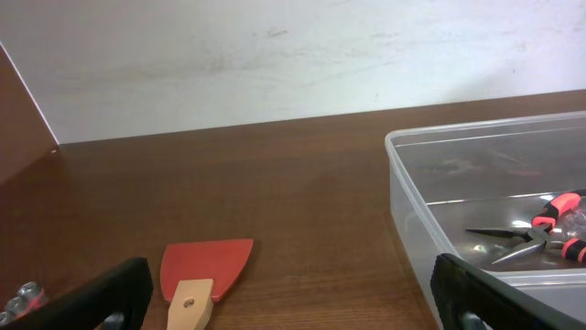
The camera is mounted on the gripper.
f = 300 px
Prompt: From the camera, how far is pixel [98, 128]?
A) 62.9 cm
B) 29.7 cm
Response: A) 62.9 cm

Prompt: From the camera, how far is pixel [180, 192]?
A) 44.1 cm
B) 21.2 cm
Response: A) 44.1 cm

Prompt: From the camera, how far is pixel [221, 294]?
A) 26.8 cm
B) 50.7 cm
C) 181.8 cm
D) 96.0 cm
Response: A) 26.8 cm

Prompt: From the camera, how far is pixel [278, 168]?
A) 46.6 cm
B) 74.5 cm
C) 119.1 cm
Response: A) 46.6 cm

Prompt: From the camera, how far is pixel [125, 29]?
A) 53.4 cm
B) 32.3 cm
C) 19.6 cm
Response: A) 53.4 cm

